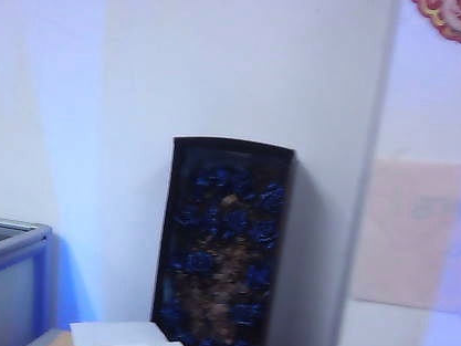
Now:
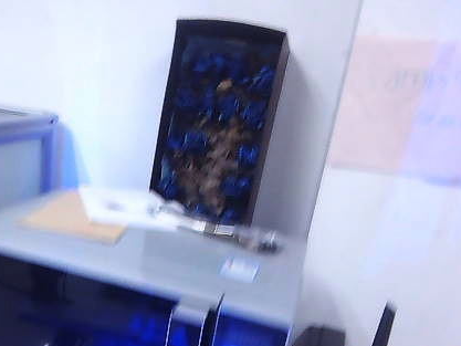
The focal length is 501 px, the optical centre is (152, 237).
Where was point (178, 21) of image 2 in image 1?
[176, 138]
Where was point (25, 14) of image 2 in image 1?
[16, 126]
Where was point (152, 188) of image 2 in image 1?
[153, 318]
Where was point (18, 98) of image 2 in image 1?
[10, 210]
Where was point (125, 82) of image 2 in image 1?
[122, 193]
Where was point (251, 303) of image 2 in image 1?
out of view
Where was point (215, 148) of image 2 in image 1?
[221, 268]
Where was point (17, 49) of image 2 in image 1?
[8, 160]
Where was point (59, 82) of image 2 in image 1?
[52, 193]
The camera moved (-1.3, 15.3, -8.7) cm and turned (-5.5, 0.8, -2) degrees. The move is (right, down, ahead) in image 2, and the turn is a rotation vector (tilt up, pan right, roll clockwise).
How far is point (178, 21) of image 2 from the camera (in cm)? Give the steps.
In image 1: (176, 138)
Lens distortion: small
Without the rotation = (176, 138) rotated by (5.5, -0.8, 2) degrees = (174, 88)
Shift in y = 88 - 21 = 67 px
Pixels from centre = 88 - 237 = -149 px
Depth = (focal length · move down - pixels from centre · move ahead) / shift = (501 · 15.3 - (-149) · (-8.7)) / 67 = (7665.3 - 1296.3) / 67 = 6369 / 67 = 95.1 cm
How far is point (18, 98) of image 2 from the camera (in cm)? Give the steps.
In image 1: (10, 210)
Lens distortion: small
Without the rotation = (10, 210) rotated by (5.5, -0.8, 2) degrees = (3, 156)
Shift in y = 156 - 98 = 58 px
Pixels from centre = 156 - 237 = -81 px
Depth = (focal length · move down - pixels from centre · move ahead) / shift = (501 · 15.3 - (-81) · (-8.7)) / 58 = (7665.3 - 704.7) / 58 = 6960.6 / 58 = 120.0 cm
